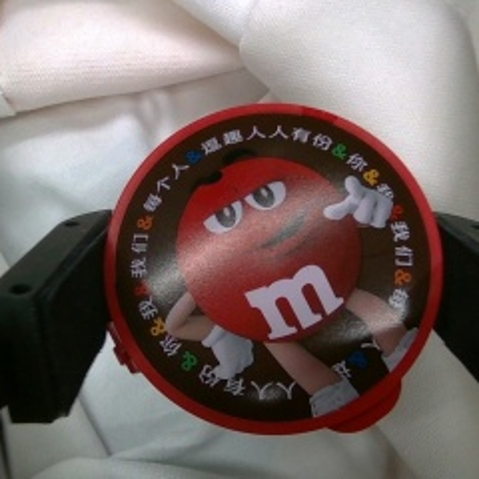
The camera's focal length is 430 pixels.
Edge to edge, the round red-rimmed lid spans 0.064m.
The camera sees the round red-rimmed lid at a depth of 0.084m.
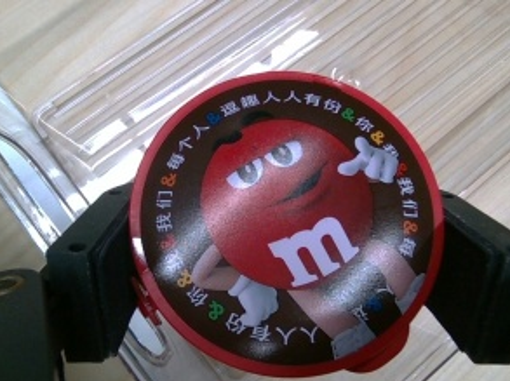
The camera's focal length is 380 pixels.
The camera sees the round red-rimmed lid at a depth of 0.083m.
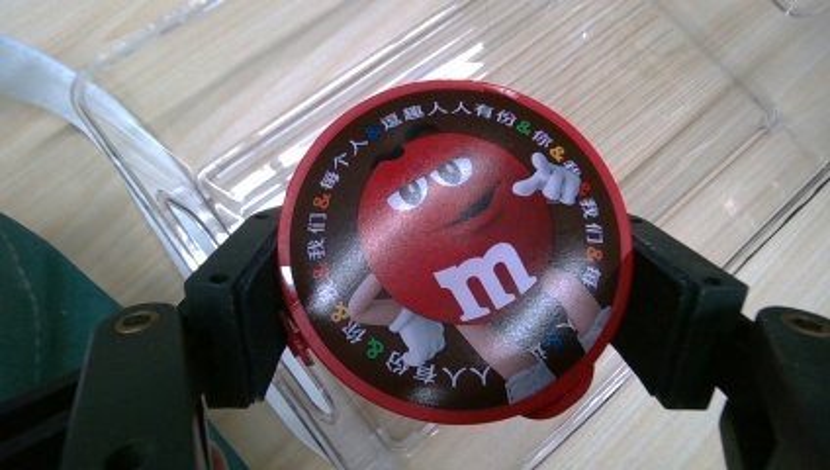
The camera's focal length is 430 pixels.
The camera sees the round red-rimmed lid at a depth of 0.083m.
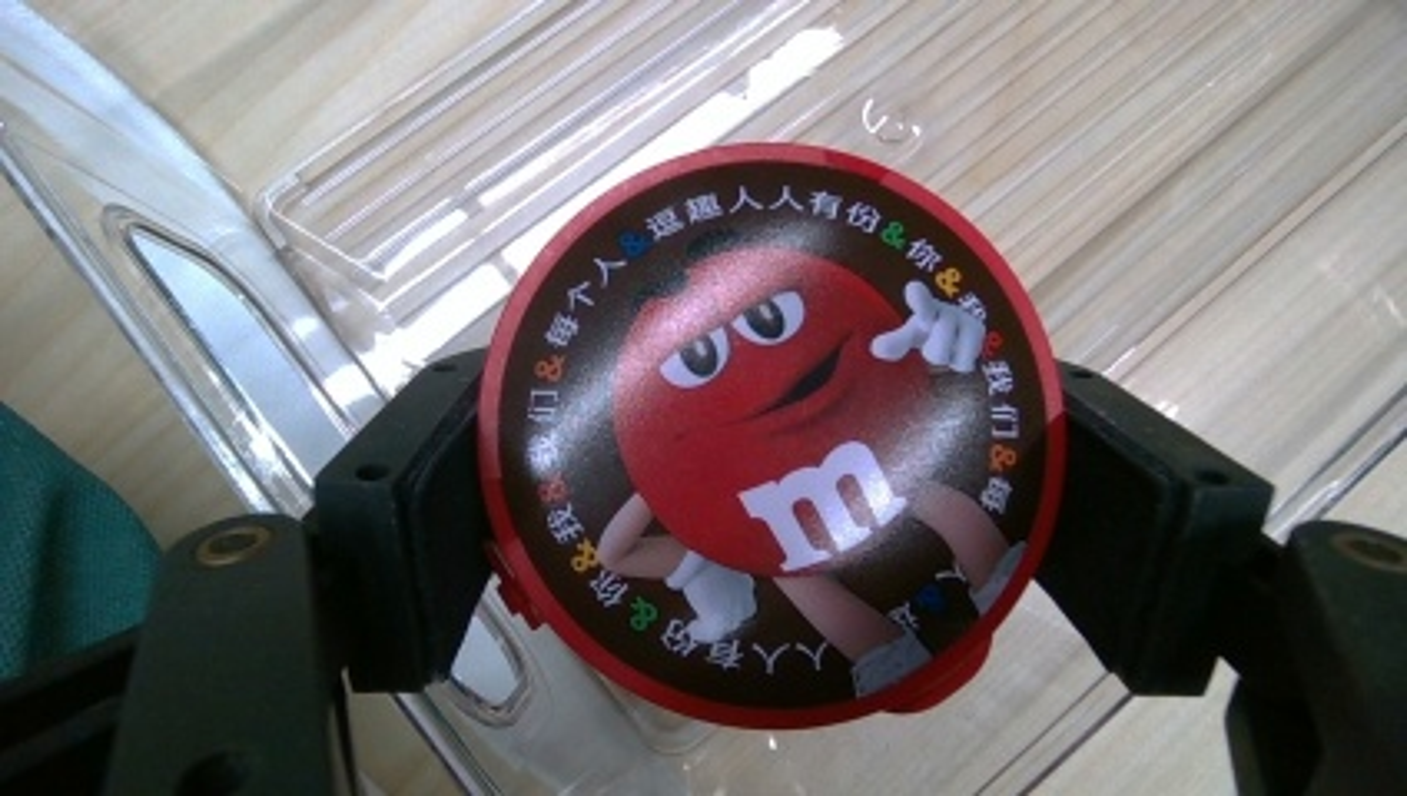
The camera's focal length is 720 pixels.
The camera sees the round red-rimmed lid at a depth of 0.082m.
